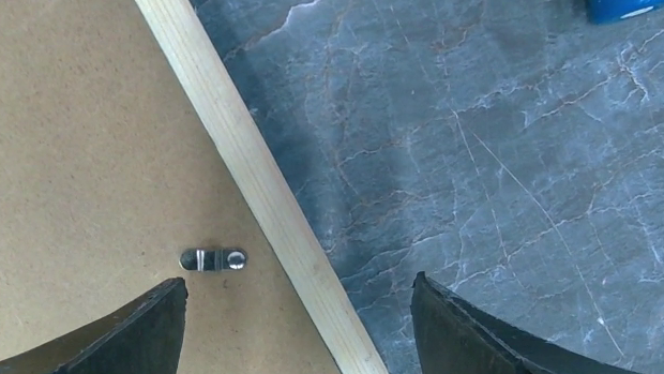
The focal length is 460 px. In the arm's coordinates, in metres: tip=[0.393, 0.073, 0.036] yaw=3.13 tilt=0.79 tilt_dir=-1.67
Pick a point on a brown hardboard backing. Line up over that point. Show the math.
Brown hardboard backing: at (42, 182)
Going straight down, the gripper lands at: (294, 278)
Offset right in the picture ≈ -0.087 m
Offset up in the picture ≈ 0.033 m
Picture right, in the arm's axes = (cos(yaw), sin(yaw)) = (cos(3.13), sin(3.13)) = (-1.000, 0.012)
Picture up, in the arm's axes = (-sin(yaw), cos(yaw)) = (-0.012, -1.000)
Move = offset right · picture right + offset up · picture up = -0.087 · (-1.000, 0.012) + 0.033 · (-0.012, -1.000) = (0.087, -0.034) m
Target = tip + move = (0.393, 0.073) + (0.087, -0.034) = (0.480, 0.039) m
Distance to move = √(0.087² + (-0.034)²) = 0.093 m
Lined up before moving (within 0.02 m)? 0.093 ≥ 0.02, so no
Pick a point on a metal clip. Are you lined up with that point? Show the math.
Metal clip: at (212, 260)
Going straight down, the gripper lands at: (294, 278)
Offset right in the picture ≈ -0.029 m
Offset up in the picture ≈ 0.006 m
Picture right, in the arm's axes = (cos(yaw), sin(yaw)) = (cos(3.13), sin(3.13)) = (-1.000, 0.012)
Picture up, in the arm's axes = (-sin(yaw), cos(yaw)) = (-0.012, -1.000)
Move = offset right · picture right + offset up · picture up = -0.029 · (-1.000, 0.012) + 0.006 · (-0.012, -1.000) = (0.029, -0.006) m
Target = tip + move = (0.393, 0.073) + (0.029, -0.006) = (0.422, 0.067) m
Distance to move = √(0.029² + (-0.006)²) = 0.030 m
Lined up (within 0.02 m)? 0.030 ≥ 0.02, so no
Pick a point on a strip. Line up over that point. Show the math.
Strip: at (284, 233)
Going straight down, the gripper lands at: (294, 278)
Offset right in the picture ≈ -0.003 m
Offset up in the picture ≈ 0.016 m
Picture right, in the arm's axes = (cos(yaw), sin(yaw)) = (cos(3.13), sin(3.13)) = (-1.000, 0.012)
Picture up, in the arm's axes = (-sin(yaw), cos(yaw)) = (-0.012, -1.000)
Move = offset right · picture right + offset up · picture up = -0.003 · (-1.000, 0.012) + 0.016 · (-0.012, -1.000) = (0.003, -0.016) m
Target = tip + move = (0.393, 0.073) + (0.003, -0.016) = (0.396, 0.057) m
Distance to move = √(0.003² + (-0.016)²) = 0.016 m
Lined up before moving (within 0.02 m)? 0.016 < 0.02, so yes
